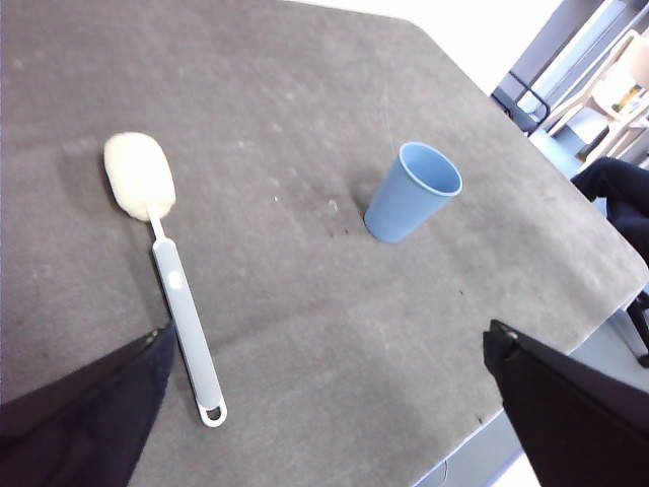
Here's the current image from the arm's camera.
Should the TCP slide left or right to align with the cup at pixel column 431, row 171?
The answer is right.
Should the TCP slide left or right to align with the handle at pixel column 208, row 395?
The answer is left.
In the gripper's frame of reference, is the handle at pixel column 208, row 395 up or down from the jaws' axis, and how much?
Move 15.8 cm down.
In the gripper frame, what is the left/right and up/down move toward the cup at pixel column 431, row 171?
Go 11.5 cm right and 3.7 cm down.
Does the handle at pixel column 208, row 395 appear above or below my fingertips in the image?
In the image, the handle at pixel column 208, row 395 is below the fingertips.
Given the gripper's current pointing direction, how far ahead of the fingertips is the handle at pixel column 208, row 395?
17.3 cm ahead.
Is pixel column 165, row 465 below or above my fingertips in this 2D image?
In the 2D image, pixel column 165, row 465 is below the fingertips.
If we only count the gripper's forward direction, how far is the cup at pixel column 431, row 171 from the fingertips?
41.7 cm or so.
